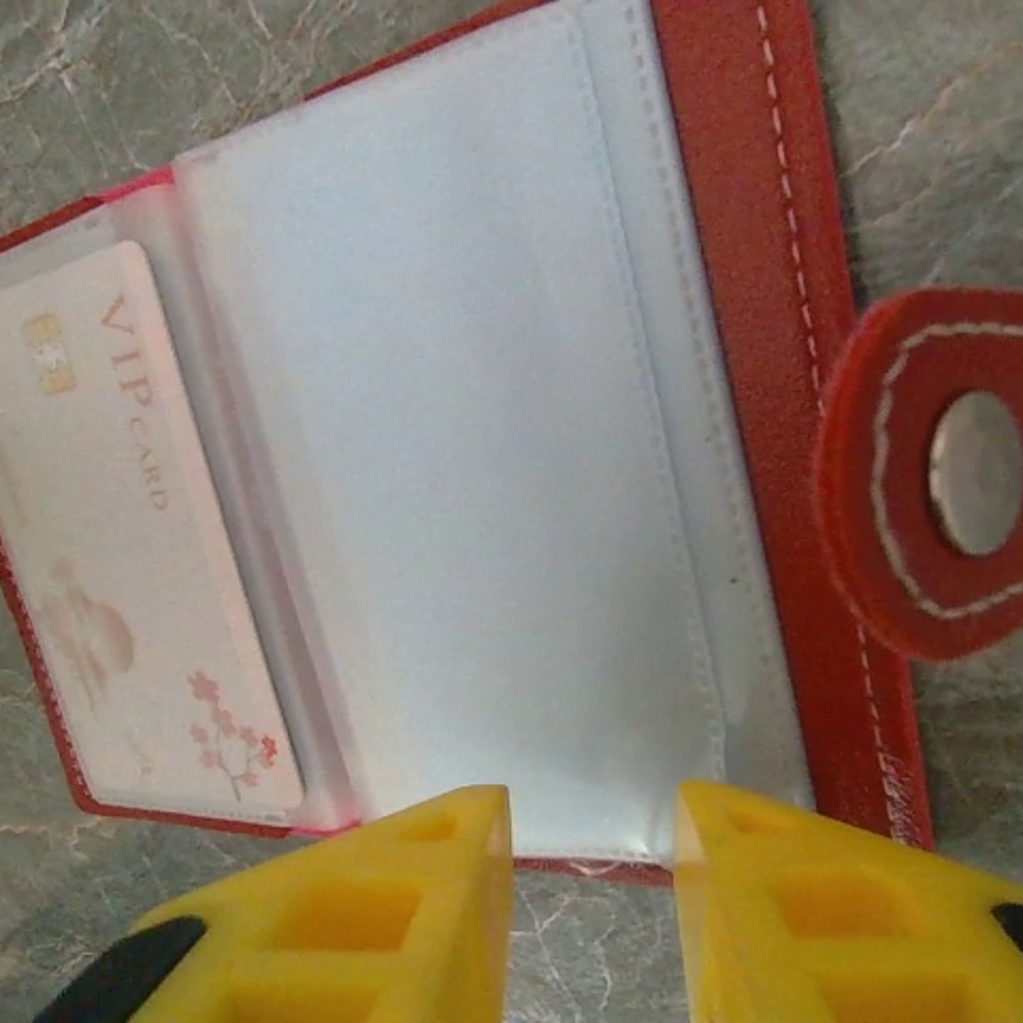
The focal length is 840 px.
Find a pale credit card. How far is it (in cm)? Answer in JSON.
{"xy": [58, 363], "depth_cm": 13.1}
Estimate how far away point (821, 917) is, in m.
0.072
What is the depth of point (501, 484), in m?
0.101
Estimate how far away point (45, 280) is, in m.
0.128
